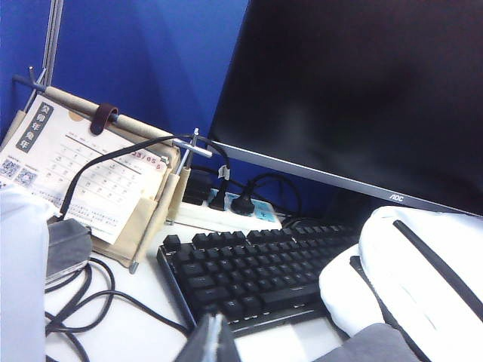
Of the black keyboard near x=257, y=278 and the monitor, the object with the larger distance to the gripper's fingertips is the monitor.
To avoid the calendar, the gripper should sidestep right.
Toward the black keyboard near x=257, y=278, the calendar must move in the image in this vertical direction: down.
